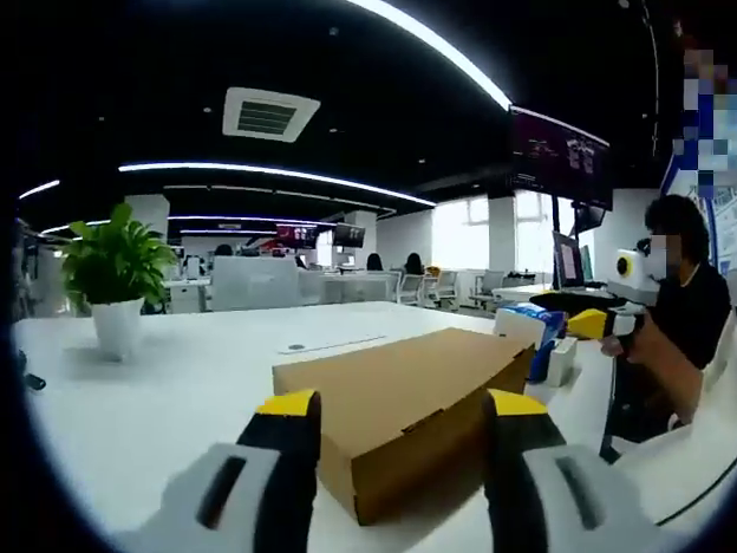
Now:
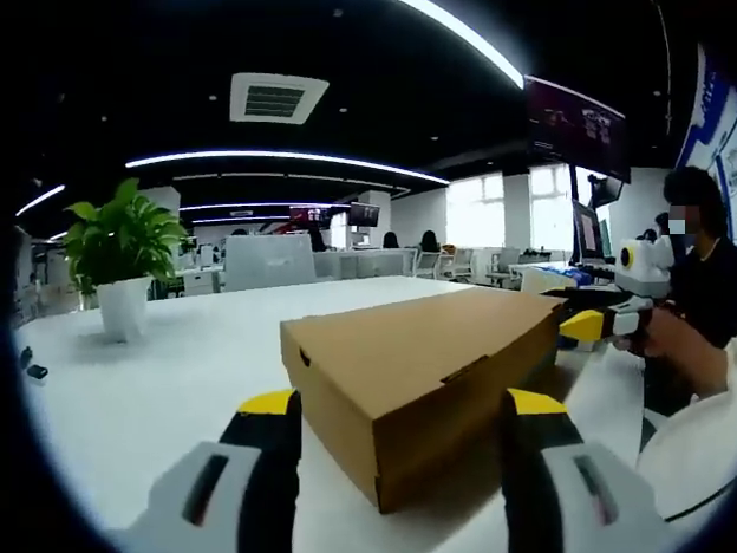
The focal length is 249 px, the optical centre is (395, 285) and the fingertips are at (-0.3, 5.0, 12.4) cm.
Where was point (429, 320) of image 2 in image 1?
[408, 363]
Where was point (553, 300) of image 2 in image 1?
[518, 346]
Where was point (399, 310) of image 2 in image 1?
[381, 352]
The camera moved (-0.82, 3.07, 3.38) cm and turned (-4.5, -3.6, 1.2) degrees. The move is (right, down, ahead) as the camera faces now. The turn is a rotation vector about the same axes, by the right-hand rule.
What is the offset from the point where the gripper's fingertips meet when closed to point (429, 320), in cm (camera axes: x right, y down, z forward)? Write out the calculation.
Same point in image 1: (408, 363)
Lens distortion: too large to triangulate
Depth by eye ≈ 20.5 cm
Right of the camera = (x − centre x) × depth / focal length = (429 − 395) × 20.5 / 249 = 2.8 cm
Down from the camera = (y − centre y) × depth / focal length = (320 − 285) × 20.5 / 249 = 2.9 cm
Offset = (right, down, depth) − fingertips = (2.8, 2.9, 20.5) − (-0.3, 5.0, 12.4) = (3.1, -2.1, 8.1) cm
Would closing now pinch that exact spot? no
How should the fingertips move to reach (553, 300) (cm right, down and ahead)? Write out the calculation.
Same point in image 1: (518, 346)
Lens distortion: too large to triangulate
Depth by eye ≈ 25.7 cm
Right of the camera ≈ 19.0 cm
Down from the camera ≈ 1.8 cm
Offset = (right, down, depth) − fingertips = (19.0, 1.8, 25.7) − (-0.3, 5.0, 12.4) = (19.3, -3.2, 13.3) cm
Would closing now pinch that exact spot? no
